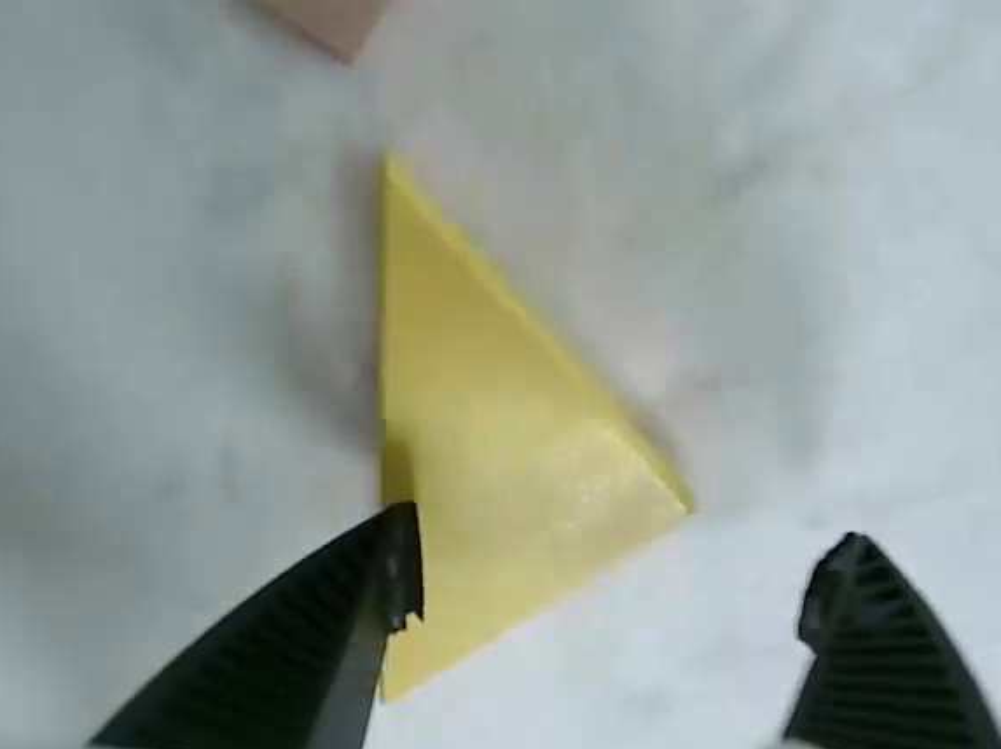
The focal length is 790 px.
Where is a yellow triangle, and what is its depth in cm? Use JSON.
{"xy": [579, 475], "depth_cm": 12.4}
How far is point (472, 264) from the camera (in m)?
0.112
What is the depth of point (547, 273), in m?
0.114
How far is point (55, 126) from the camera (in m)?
0.108
